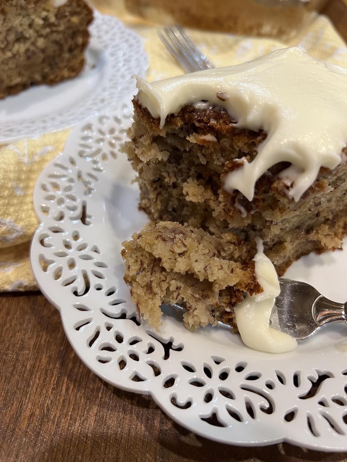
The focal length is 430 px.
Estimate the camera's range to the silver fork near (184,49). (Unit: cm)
27.8
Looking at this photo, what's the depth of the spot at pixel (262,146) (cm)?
15.3
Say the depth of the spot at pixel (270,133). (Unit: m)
0.153
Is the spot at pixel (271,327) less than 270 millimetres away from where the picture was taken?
yes
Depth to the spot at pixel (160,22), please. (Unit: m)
0.318
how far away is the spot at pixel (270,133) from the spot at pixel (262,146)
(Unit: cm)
0.5
